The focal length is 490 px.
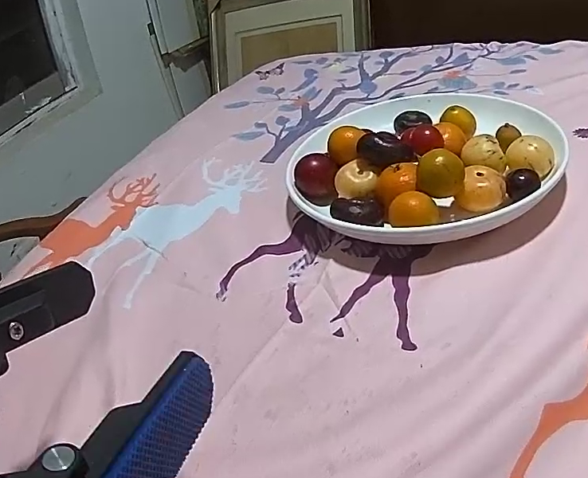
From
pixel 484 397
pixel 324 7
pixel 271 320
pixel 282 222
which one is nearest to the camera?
pixel 484 397

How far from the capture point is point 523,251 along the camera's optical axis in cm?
33.3

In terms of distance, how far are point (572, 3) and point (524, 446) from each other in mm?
1410

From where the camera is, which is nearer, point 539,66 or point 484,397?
point 484,397

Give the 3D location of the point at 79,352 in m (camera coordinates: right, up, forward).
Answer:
(-0.179, -0.091, 0.366)

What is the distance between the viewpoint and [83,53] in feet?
4.703

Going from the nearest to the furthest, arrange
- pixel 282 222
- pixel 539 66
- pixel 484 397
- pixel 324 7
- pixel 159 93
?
pixel 484 397 → pixel 282 222 → pixel 539 66 → pixel 324 7 → pixel 159 93

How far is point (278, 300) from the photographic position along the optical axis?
366mm

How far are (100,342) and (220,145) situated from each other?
1.075 feet

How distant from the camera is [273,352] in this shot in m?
0.322

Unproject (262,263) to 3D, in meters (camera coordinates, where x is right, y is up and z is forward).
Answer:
(-0.027, -0.020, 0.411)

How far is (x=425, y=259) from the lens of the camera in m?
0.357

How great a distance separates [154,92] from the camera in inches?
66.26

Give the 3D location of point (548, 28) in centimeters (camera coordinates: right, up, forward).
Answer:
(73.3, 63.6, 122.0)

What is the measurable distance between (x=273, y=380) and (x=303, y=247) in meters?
0.140

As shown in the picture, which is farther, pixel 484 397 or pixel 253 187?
pixel 253 187

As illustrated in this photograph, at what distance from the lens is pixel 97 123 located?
4.972 feet

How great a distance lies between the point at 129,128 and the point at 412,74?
3.961 ft

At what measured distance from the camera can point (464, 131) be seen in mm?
444

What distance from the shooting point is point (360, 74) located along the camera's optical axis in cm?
74.7

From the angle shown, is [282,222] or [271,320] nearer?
[271,320]

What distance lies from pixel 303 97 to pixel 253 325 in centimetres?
45.7

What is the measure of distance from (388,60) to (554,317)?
0.603 meters
